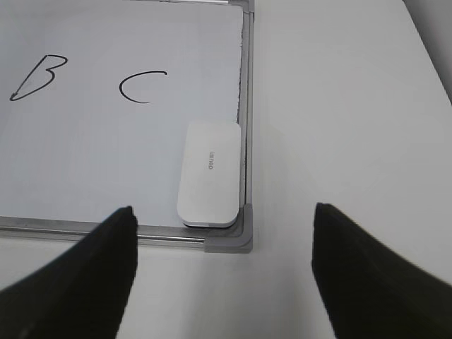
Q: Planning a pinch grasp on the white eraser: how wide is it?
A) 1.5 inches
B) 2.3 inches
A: B
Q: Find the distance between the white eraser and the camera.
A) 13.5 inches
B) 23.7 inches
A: A
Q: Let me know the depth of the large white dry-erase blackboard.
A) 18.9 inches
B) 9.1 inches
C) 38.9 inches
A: A
